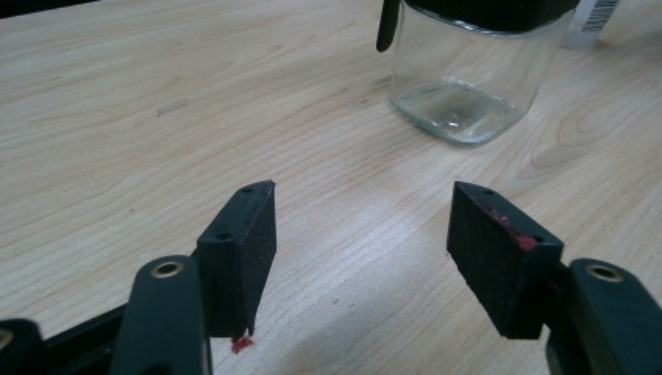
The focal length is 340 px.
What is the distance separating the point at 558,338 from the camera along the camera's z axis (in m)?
0.06

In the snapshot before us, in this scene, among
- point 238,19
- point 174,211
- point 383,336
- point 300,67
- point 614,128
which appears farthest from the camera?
point 238,19

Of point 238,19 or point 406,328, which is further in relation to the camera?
point 238,19

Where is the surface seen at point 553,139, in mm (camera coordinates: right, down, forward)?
(133, -29, 201)

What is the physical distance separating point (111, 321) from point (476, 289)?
0.263 ft

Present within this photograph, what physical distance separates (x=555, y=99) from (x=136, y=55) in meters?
0.33

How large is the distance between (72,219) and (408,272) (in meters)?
0.16

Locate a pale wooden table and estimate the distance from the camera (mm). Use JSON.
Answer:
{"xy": [158, 117], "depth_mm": 223}

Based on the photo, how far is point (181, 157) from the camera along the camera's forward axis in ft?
0.64

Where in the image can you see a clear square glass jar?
(464, 86)

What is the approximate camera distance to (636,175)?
0.18 m

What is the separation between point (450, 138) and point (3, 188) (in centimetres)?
24.6

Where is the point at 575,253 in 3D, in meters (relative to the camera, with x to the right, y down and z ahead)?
(0.106, 0.029, 0.146)

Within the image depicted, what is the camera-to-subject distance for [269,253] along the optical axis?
0.09 meters

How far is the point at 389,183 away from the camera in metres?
0.18

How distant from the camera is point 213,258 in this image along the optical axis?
0.07 metres

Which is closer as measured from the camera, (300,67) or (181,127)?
(181,127)

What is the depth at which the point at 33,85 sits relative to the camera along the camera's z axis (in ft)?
0.83

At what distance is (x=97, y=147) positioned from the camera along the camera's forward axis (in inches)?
7.94
